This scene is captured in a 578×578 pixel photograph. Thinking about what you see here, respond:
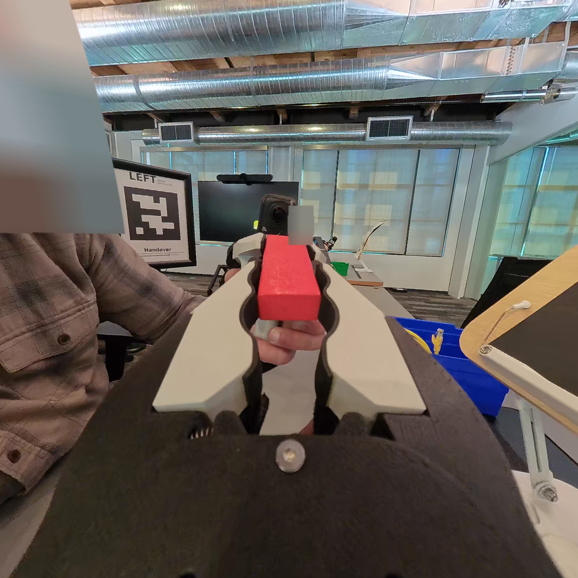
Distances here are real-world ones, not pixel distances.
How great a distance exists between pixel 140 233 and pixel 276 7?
8.467 ft

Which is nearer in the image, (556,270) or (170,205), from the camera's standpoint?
(556,270)

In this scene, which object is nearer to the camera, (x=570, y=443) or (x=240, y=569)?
(x=240, y=569)

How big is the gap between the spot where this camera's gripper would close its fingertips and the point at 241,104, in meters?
3.98

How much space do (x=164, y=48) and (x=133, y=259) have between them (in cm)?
326.7

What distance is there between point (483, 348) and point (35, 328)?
51.8cm

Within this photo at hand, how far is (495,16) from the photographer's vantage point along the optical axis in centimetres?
195.8

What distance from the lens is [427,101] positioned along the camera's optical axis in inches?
142.09

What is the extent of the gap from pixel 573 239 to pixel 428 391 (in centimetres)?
655.6

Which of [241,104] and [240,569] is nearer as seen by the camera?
[240,569]

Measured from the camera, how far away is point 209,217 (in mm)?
4036

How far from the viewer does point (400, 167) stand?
4.73 meters

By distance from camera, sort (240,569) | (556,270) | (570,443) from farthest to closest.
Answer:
(570,443), (556,270), (240,569)

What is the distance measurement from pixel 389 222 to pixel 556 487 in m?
5.22

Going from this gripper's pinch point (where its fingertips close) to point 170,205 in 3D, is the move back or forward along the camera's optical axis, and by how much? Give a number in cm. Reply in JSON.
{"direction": "forward", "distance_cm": 63.3}

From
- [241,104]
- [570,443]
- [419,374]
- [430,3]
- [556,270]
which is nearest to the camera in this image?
[419,374]

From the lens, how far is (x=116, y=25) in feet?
7.56

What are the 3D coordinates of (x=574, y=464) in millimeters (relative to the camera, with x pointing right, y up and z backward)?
(395, -244, -336)

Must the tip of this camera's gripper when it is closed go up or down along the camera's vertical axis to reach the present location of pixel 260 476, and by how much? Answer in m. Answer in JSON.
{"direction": "down", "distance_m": 0.051}

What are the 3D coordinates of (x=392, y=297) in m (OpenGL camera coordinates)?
(0.652, -0.056, -1.534)

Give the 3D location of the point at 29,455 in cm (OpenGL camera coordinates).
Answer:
(-27.5, -17.7, -25.7)

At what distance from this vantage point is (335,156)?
16.066 feet

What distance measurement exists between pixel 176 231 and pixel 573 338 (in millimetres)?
905

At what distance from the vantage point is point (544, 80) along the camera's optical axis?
2592 mm

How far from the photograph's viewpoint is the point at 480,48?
8.690 ft

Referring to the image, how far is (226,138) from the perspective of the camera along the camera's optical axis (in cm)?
443.7

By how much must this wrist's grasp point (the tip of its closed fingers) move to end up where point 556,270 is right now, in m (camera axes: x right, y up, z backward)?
(0.337, 0.009, -0.153)
